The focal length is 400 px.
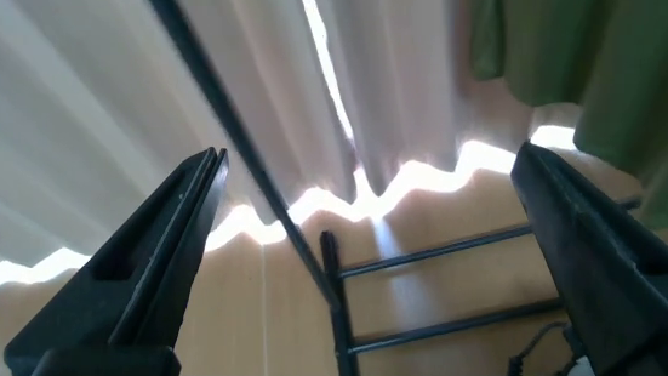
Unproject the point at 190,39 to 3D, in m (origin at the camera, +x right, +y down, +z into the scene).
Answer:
(-0.113, -0.119, 0.309)

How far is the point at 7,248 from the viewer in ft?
2.876

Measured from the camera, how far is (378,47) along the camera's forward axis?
1.883ft

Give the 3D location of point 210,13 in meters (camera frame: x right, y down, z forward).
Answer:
(-0.159, -0.226, 0.500)

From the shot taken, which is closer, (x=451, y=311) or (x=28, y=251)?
(x=451, y=311)

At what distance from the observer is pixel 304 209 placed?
0.856 m

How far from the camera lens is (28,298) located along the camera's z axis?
0.951 metres

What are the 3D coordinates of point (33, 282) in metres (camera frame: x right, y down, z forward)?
(-0.746, 0.234, 0.980)

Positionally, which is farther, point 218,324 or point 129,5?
point 218,324

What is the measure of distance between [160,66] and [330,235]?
449 mm

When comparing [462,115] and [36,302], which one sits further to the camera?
[36,302]

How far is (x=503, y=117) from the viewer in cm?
75.0

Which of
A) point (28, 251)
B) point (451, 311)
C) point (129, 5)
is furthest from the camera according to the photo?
point (28, 251)

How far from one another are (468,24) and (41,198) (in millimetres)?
805

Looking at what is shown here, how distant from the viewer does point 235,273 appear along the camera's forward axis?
83.8 centimetres

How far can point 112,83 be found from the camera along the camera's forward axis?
56.0cm

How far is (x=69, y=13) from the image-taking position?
1.557 ft

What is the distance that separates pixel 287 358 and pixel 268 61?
515 mm

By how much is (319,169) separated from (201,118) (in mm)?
234

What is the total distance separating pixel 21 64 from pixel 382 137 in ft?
1.811

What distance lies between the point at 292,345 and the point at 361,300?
0.151 metres

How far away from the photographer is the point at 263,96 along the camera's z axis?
615 mm

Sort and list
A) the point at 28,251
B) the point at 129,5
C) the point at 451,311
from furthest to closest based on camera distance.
the point at 28,251, the point at 451,311, the point at 129,5
